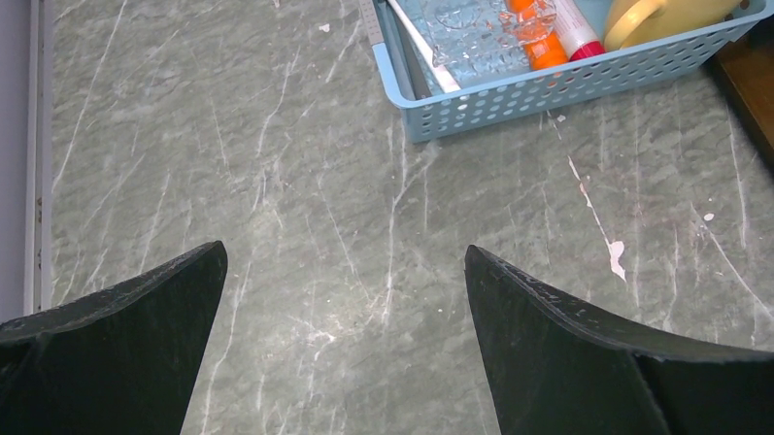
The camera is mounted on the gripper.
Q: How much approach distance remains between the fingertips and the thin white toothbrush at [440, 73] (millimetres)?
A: 274 mm.
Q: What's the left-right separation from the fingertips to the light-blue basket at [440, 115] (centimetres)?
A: It comes to 6.9 cm right.
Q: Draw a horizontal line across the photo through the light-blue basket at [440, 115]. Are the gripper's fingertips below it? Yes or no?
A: Yes.
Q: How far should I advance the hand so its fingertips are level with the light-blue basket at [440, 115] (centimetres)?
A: Close to 19.3 cm.
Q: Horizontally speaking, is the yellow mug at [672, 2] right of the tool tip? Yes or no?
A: yes
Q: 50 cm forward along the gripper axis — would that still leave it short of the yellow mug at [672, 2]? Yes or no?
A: no
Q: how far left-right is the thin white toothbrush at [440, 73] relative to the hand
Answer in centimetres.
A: 8.0 cm right, roughly.
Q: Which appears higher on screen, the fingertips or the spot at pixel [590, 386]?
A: The fingertips are higher in the camera image.
